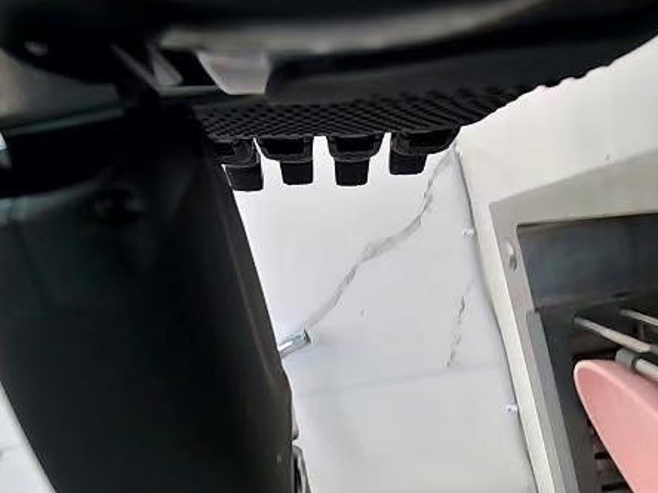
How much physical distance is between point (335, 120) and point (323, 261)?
459 mm

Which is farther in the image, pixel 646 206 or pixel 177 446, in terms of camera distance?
pixel 646 206

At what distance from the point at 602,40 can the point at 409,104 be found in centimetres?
2.7

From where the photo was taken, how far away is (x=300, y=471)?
0.295 ft

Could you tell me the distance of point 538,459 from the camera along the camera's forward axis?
1.604 ft

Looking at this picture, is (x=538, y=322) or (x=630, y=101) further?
(x=538, y=322)

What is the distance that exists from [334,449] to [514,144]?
40.4cm

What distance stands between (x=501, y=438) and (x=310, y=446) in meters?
0.23

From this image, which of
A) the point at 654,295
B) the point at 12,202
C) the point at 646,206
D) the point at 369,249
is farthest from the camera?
the point at 369,249

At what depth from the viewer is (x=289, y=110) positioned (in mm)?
74

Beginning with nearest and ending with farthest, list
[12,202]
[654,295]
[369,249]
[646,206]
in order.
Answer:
[12,202] → [646,206] → [654,295] → [369,249]

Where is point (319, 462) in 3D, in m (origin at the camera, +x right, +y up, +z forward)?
(-0.012, -0.270, 0.544)

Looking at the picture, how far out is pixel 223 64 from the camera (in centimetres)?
5.4

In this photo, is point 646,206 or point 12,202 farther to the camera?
point 646,206

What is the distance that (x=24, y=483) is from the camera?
1.923ft

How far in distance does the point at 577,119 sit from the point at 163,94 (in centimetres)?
24.6

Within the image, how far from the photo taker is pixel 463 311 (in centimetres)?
51.9

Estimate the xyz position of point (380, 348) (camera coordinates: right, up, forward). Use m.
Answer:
(0.061, -0.124, 0.532)

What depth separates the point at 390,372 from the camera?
53.1 cm

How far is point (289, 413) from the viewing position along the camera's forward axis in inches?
3.36

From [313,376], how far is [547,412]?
26.6cm

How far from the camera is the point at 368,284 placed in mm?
533

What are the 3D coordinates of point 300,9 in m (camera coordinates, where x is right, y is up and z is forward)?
(-0.003, 0.024, 0.045)
